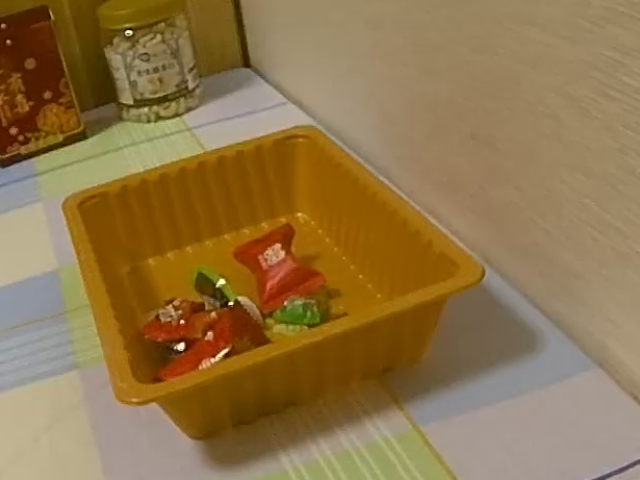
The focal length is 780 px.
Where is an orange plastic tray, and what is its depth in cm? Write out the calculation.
Pixel: (445, 270)
Edge pixels: (96, 331), (435, 224)
Size in the image = sqrt((435 - 96)**2 + (331 - 224)**2) = 355 px
Actual size ~ 21.3 cm
Distance = focal length * actual size / size in the image = 780 * 21.3 / 355 = 46.8 cm
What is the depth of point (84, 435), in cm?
47.1
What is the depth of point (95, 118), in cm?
89.1
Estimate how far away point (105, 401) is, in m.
0.494
